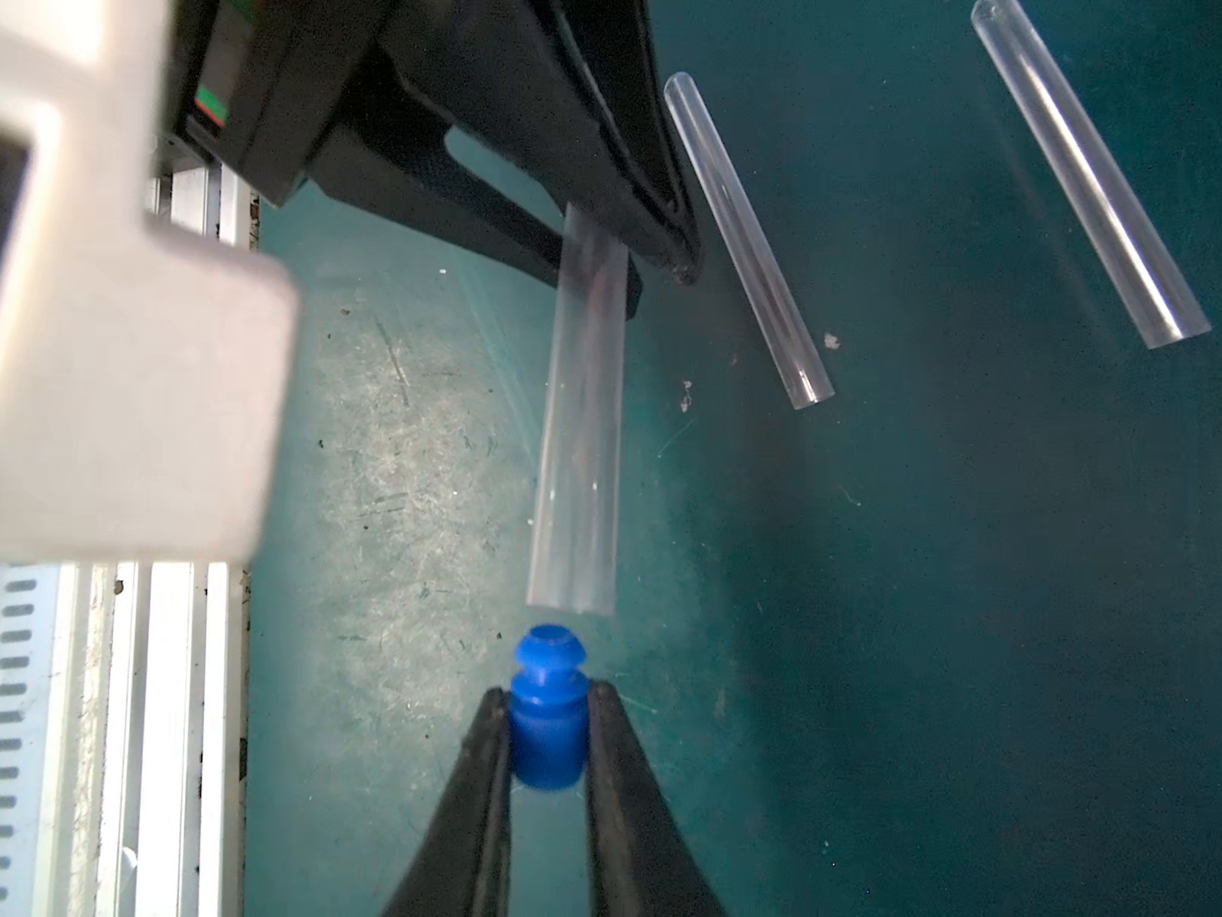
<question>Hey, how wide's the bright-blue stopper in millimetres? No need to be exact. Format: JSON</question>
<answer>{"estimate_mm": 13}</answer>
